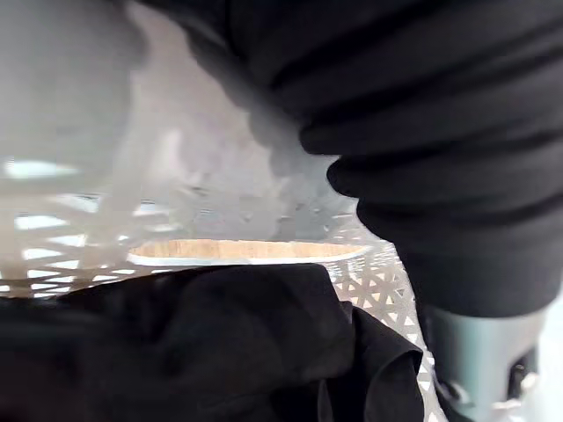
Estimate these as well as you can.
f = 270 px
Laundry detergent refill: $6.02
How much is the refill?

$6.02

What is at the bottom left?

It is a bunched-up piece of black fabric.

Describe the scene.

The camera looks into a pale container whose wall has many small triangular holes and a long slot showing a wood-coloured surface beyond. Black fabric lies in the lower part of the view. A ribbed black part with a silvery end fills the right side, and a blurry grey shape covers the upper left.

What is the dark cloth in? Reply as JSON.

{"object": "dark cloth", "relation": "in", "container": "light-coloured perforated container"}

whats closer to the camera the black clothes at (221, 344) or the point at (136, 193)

point at (136, 193)

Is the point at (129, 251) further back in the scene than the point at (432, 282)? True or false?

true

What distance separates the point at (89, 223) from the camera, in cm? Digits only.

8.6

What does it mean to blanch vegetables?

Boil briefly, then cool in ice water.

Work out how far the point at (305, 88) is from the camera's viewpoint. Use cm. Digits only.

5.7

